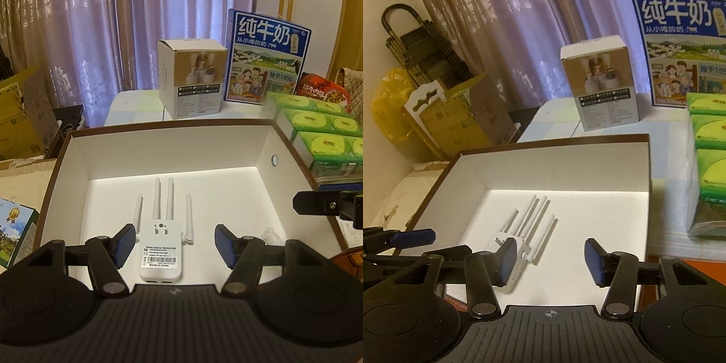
<question>The box seen at [551, 161] and point [719, 254]: which one is nearer to the camera?
(A) the box seen at [551, 161]
(B) point [719, 254]</question>
<answer>B</answer>
<question>Which of these two is further from the camera: point [552, 37], point [527, 238]?
(A) point [527, 238]
(B) point [552, 37]</question>
<answer>B</answer>
<question>For this photo, is point [398, 77] or point [588, 114] closer to the camera?
(A) point [588, 114]
(B) point [398, 77]</question>
<answer>A</answer>
<question>distance from camera to point [465, 63]?
(A) 65.2 inches
(B) 32.9 inches</question>
<answer>A</answer>
<question>What's the distance to point [709, 118] from the camera position?
(A) 18.4 inches
(B) 10.7 inches</question>
<answer>B</answer>
<question>how far away is point [719, 254] from the box seen at [551, 161]
(A) 11.5 inches
(B) 23.9 inches
(C) 5.5 inches</question>
<answer>A</answer>
